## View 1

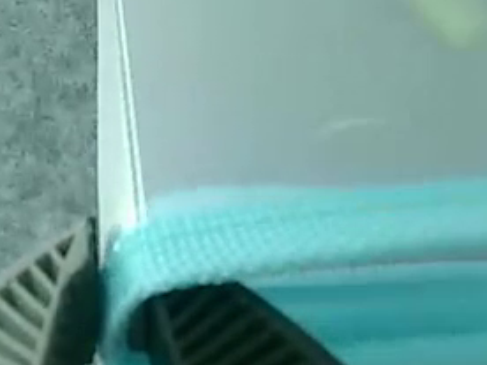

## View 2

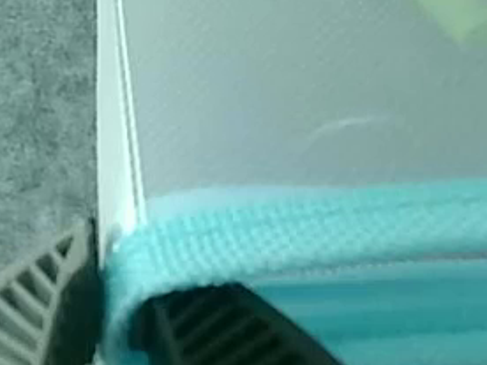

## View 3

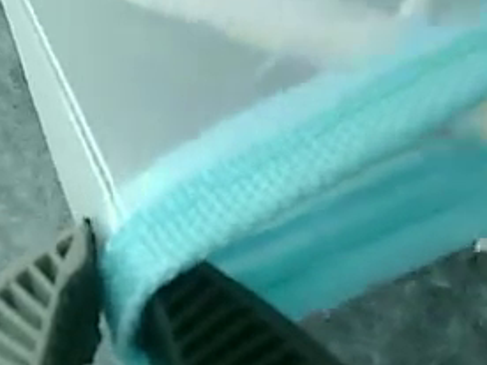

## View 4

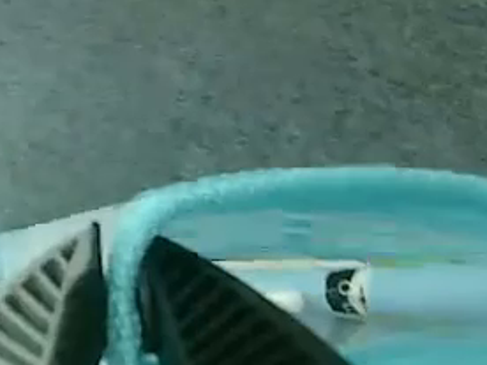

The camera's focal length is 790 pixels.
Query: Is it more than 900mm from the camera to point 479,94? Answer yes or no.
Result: no
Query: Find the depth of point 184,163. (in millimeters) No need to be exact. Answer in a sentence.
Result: The camera is 327mm from point 184,163.
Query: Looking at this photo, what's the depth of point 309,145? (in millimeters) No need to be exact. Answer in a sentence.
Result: Its depth is about 344mm.
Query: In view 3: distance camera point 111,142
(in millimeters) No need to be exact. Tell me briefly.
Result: Approximately 156mm.
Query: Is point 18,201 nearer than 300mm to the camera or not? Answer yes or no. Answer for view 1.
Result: yes
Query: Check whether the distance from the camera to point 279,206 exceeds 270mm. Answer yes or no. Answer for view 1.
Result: no
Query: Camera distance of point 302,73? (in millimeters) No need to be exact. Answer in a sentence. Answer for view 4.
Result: Its depth is about 363mm.
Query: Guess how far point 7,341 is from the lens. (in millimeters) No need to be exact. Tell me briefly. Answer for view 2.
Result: About 100mm from the camera.
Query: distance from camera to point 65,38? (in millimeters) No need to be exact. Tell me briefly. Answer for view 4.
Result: Roughly 343mm.
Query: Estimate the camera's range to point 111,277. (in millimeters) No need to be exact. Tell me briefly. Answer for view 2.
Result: 118mm, roughly.
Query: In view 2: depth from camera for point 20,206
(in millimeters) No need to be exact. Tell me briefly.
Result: 213mm, roughly.
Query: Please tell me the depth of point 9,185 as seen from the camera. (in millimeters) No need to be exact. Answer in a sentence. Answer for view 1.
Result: I'd estimate 216mm.
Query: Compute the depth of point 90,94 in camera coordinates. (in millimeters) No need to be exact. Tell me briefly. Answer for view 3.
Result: Roughly 167mm from the viewpoint.
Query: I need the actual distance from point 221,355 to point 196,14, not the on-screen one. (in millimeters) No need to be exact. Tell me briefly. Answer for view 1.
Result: Just about 85mm.
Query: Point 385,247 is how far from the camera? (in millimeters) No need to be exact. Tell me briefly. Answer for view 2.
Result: Somewhere near 114mm.
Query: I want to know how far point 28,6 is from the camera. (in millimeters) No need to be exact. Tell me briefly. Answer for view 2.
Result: About 223mm from the camera.
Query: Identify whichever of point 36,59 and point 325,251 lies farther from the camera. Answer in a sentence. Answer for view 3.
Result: That would be point 36,59.
